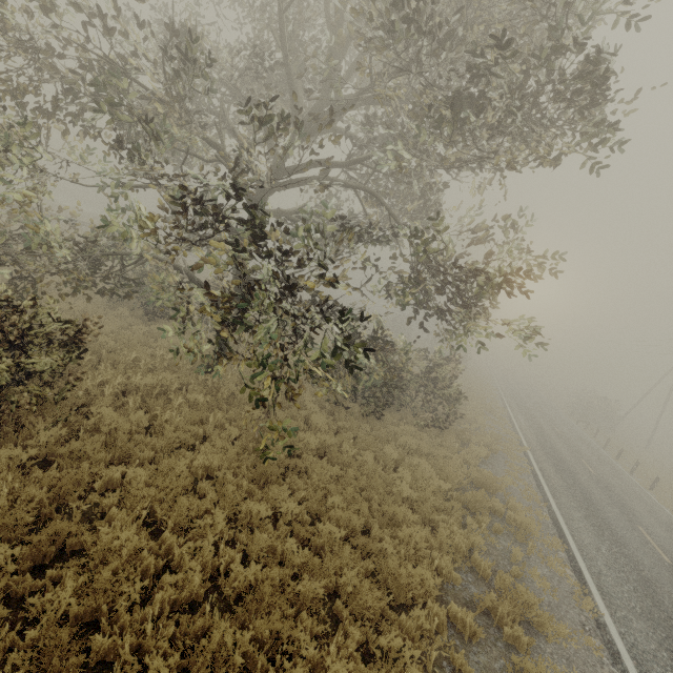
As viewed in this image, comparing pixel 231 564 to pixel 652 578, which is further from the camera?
pixel 652 578

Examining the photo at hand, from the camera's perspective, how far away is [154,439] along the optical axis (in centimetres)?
742

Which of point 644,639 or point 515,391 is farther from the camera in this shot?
point 515,391

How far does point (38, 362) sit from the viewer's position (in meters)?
5.62

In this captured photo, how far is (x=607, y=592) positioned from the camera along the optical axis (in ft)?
28.0

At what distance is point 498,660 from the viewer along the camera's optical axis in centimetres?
576

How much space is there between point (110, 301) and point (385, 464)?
1272cm

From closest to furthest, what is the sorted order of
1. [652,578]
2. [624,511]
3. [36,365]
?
[36,365] → [652,578] → [624,511]

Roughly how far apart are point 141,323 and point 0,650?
11595 millimetres

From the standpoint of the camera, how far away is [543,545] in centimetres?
984

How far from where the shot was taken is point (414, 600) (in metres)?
6.44

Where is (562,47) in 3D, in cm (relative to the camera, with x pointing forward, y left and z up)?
(540, -362, 463)

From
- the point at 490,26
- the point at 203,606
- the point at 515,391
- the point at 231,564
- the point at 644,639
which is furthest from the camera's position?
the point at 515,391

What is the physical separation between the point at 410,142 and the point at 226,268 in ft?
15.9

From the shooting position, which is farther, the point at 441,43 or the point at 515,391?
the point at 515,391

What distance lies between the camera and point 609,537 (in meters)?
11.5

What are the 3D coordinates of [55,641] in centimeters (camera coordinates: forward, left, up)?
(365, 305, -331)

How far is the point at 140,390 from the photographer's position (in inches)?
356

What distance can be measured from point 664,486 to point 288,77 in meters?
30.9

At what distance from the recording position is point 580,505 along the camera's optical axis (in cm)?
1331

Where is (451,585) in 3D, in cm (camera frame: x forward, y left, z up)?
(704, -241, -520)

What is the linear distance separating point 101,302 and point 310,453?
11605 mm
